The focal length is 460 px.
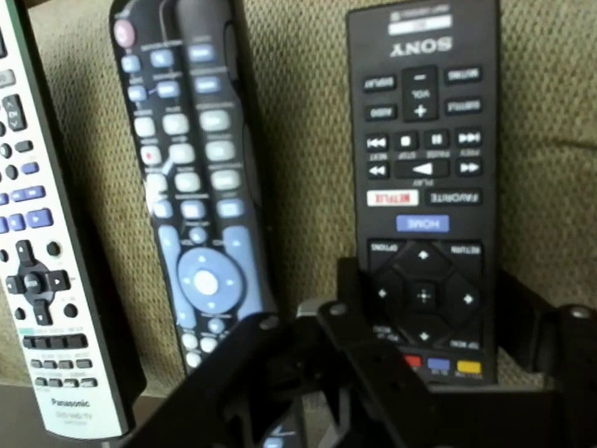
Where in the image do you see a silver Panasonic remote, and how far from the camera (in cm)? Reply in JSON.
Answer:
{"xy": [49, 249], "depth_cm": 20.6}

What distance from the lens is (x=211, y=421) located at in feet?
0.285

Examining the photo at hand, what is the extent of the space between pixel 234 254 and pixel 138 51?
2.84 inches

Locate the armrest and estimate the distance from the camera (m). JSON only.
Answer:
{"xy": [576, 187], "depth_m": 0.135}

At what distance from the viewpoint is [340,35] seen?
0.549ft

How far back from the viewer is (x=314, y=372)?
0.119m

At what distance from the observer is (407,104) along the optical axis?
0.435 ft

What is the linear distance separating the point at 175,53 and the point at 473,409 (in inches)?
5.10

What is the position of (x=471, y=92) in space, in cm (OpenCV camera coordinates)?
(4.9, -3.7, 12.5)

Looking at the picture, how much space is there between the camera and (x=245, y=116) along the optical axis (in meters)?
0.144

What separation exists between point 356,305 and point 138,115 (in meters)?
0.096

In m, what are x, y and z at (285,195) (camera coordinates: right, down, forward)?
(-0.005, -0.011, 0.180)

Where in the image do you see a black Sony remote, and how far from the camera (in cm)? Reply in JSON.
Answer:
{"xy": [421, 124], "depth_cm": 13.2}

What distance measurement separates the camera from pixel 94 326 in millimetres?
208

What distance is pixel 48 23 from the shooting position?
241 mm

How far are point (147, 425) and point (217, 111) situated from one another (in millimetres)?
93

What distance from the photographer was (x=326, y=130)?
17.1 centimetres

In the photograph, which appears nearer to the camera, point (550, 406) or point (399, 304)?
point (550, 406)

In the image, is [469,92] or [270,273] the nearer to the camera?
[469,92]

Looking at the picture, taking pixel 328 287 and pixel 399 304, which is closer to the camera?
pixel 399 304
